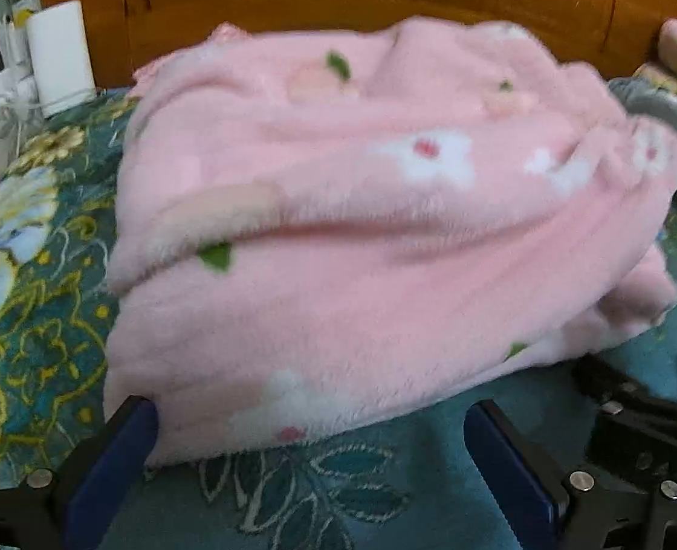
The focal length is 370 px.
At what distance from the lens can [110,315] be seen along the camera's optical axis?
14.4 centimetres

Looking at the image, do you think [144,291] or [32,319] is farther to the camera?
[32,319]

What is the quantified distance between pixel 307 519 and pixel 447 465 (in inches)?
1.83

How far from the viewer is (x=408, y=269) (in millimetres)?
108

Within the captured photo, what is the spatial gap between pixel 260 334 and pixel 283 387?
0.63 inches

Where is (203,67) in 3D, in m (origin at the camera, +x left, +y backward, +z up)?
(0.058, -0.141, 0.094)

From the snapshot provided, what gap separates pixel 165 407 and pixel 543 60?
242 mm

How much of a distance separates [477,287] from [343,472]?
0.069 meters

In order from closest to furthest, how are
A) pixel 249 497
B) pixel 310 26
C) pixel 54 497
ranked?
pixel 54 497
pixel 249 497
pixel 310 26

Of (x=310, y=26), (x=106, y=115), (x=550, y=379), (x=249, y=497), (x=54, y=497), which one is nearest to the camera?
(x=54, y=497)

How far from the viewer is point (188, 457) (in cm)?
9.7

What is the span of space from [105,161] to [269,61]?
178 millimetres

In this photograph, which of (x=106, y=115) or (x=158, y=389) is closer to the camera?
(x=158, y=389)

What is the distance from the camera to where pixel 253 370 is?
0.320ft

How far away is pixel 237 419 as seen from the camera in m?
0.097

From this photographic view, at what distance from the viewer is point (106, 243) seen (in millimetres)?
177

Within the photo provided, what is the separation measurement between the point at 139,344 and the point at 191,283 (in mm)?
25

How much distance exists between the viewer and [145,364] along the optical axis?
0.097 meters

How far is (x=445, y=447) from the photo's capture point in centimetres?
10.9

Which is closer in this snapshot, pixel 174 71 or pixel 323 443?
pixel 323 443

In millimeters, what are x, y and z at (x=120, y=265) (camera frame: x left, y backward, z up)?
(67, -101, 4)

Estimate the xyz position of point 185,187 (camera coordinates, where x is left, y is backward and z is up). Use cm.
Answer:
(4.8, -11.0, 2.8)

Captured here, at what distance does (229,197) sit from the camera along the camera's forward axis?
9.9 cm
